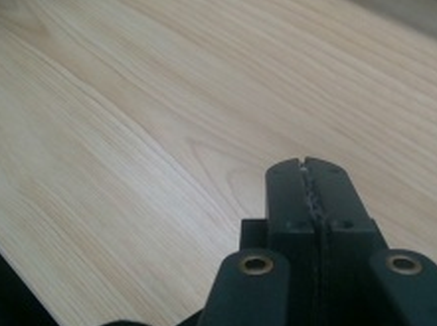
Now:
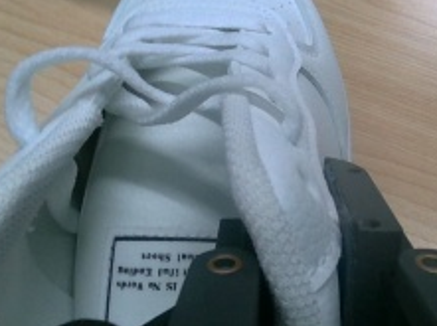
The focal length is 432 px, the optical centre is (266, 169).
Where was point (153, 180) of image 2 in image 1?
out of view
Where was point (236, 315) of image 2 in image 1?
on the gripper
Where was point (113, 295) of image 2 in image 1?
out of view
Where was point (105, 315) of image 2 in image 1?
out of view
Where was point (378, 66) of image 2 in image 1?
out of view
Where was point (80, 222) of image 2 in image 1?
out of view
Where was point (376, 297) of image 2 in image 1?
on the gripper
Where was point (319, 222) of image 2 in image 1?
out of view
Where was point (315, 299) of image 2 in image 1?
out of view
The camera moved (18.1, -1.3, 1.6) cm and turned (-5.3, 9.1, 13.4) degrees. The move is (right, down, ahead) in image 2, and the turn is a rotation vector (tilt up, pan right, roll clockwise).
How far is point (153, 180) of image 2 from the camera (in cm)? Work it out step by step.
Match in image 1: out of view, so can't triangulate
Depth by eye ≈ 10.8 cm
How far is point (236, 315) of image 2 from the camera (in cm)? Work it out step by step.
Match in image 1: it moves with the camera, so can't triangulate
Depth by eye ≈ 6.0 cm
